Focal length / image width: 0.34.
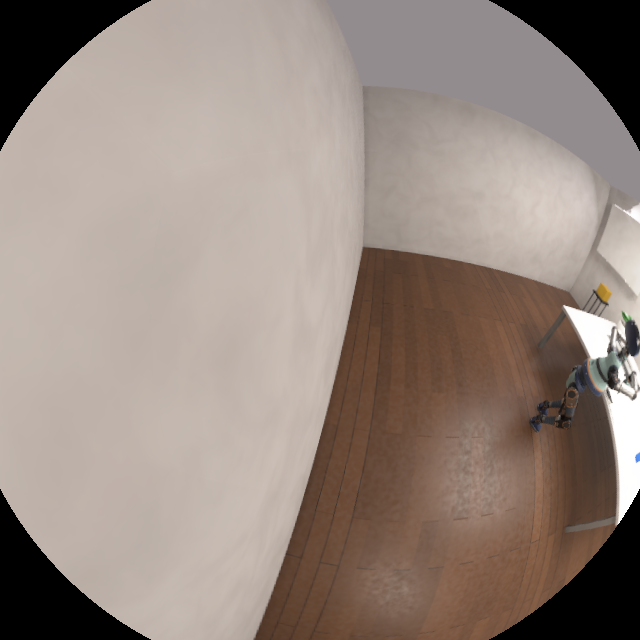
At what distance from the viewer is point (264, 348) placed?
49.7 cm

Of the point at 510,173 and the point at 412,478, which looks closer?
the point at 412,478

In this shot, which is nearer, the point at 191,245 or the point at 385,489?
the point at 191,245

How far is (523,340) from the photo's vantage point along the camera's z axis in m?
2.067

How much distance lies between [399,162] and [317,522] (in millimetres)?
4379

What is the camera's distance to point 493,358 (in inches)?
77.50

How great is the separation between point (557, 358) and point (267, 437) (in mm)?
3765

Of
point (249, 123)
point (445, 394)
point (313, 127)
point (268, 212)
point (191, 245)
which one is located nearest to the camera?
point (191, 245)

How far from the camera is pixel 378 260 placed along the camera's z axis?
3.488m

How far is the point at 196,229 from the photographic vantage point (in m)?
0.238

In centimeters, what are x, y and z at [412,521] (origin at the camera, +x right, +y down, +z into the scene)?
(70.0, 152.5, 103.8)

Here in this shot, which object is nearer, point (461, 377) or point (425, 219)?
point (461, 377)

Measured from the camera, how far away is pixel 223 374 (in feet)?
1.131

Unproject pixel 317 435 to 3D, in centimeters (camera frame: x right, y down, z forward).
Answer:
(-1.9, 87.2, 149.0)

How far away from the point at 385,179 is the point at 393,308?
2.104 m

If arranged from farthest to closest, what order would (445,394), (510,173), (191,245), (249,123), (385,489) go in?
(510,173), (445,394), (385,489), (249,123), (191,245)

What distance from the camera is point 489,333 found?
87.66 inches

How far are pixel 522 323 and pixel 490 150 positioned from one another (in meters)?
2.734

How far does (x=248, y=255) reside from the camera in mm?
376

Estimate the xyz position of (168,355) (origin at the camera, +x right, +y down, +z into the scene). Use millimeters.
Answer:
(-187, 44, 222)

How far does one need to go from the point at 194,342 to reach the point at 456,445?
207.5 centimetres

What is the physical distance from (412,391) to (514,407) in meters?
1.246

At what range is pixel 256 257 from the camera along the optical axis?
0.406 m
